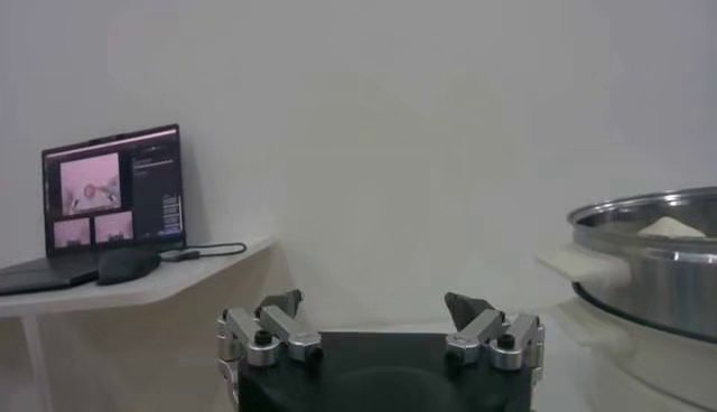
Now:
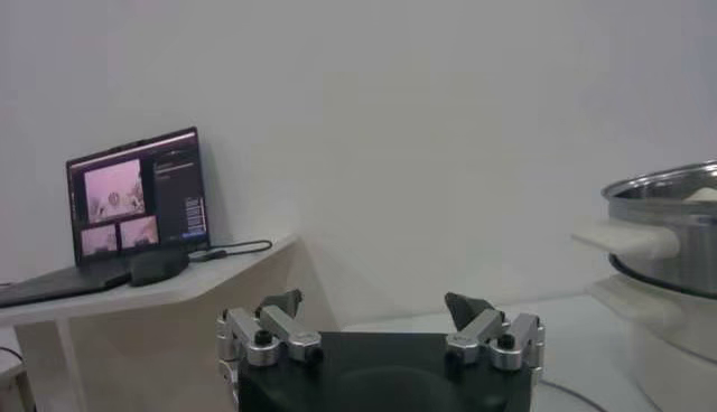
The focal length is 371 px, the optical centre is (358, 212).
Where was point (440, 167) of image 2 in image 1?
[421, 179]
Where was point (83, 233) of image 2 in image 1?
[56, 225]
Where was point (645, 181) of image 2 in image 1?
[610, 207]
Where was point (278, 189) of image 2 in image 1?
[258, 191]
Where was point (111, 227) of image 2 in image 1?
[85, 221]
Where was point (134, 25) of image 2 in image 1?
[121, 16]
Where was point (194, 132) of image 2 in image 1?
[176, 129]
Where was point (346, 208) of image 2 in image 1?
[326, 214]
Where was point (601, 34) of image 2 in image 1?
[581, 58]
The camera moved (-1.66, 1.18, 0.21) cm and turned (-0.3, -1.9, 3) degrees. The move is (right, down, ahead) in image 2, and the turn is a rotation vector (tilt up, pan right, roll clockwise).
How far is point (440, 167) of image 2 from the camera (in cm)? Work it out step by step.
Same point in image 1: (421, 179)
Lens distortion: small
With the camera's turn undone = (421, 179) rotated by (0.3, 1.9, -3) degrees = (432, 173)
Parallax in x = 432 − 440 = -8 px, too small to triangulate
Estimated depth ≈ 72.4 cm
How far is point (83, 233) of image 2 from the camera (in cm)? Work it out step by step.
Same point in image 1: (56, 225)
Lens distortion: small
With the camera's turn undone = (56, 225) rotated by (0.3, 1.9, -3) degrees = (77, 238)
Parallax in x = 77 − 83 = -6 px, too small to triangulate
Estimated depth ≈ 85.4 cm
